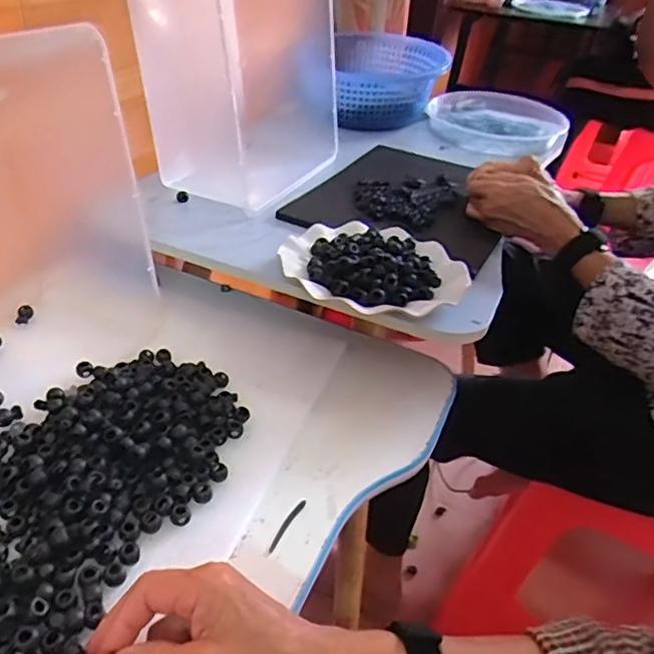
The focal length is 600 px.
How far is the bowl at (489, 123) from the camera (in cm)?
105.0
